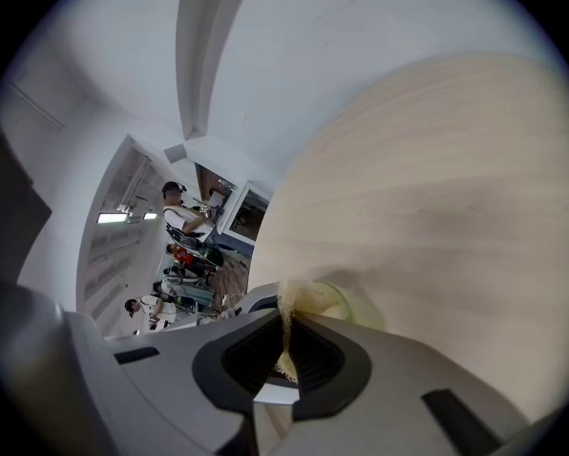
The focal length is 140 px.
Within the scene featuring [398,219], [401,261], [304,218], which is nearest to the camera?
[401,261]

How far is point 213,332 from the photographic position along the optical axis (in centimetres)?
6.1

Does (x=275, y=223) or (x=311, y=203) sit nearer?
(x=311, y=203)

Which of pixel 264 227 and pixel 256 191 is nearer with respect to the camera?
pixel 264 227

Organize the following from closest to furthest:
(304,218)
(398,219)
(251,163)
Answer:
(398,219) < (304,218) < (251,163)

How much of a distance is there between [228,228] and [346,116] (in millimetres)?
1122

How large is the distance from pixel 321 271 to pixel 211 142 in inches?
57.34

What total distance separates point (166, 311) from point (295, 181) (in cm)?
423.6

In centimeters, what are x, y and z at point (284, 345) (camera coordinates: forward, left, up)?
(9.3, 0.0, -9.1)

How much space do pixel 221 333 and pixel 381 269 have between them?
0.590 ft

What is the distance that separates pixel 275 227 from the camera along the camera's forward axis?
420 mm

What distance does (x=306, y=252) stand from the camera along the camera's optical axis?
0.272 m

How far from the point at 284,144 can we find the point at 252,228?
5.796ft

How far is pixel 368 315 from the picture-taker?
139mm

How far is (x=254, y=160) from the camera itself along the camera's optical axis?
1160 millimetres

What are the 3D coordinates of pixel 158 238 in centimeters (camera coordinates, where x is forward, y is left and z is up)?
(403.7, 431.5, -31.3)

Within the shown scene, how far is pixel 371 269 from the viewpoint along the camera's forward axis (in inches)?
6.47

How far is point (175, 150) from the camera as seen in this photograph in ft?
3.527

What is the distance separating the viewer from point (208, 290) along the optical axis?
116.87 inches

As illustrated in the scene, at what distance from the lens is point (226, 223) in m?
1.189

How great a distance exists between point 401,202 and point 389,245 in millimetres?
65

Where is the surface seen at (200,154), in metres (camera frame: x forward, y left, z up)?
(1.181, 0.794, 0.696)

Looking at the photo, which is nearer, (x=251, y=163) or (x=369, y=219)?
(x=369, y=219)
